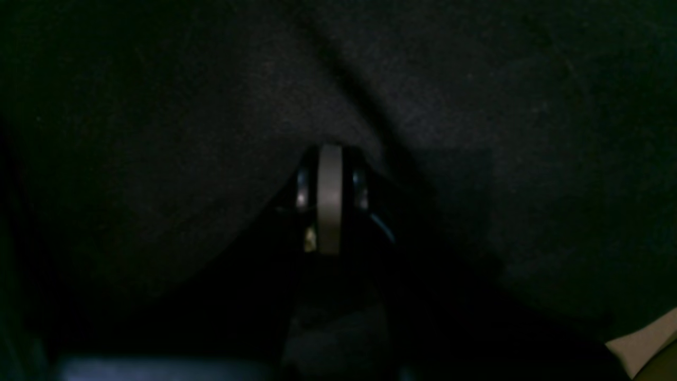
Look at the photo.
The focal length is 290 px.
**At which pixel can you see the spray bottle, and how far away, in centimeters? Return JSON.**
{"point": null, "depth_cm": null}

